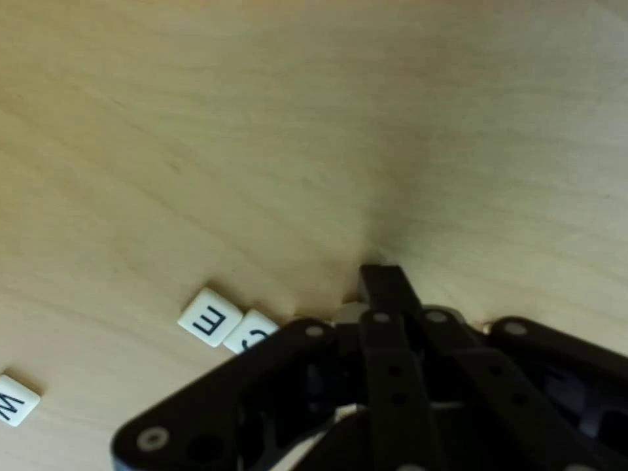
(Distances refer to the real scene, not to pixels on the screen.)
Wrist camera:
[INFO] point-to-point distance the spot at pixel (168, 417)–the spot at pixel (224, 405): 1.1 cm
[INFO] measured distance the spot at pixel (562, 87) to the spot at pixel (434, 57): 4.1 cm
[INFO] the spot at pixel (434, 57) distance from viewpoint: 14.5 cm
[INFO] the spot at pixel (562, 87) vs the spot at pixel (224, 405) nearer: The spot at pixel (224, 405)
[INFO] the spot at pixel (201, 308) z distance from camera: 17.4 cm
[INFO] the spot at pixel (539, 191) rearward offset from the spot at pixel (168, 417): 7.2 cm
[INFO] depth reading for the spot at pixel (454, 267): 17.3 cm
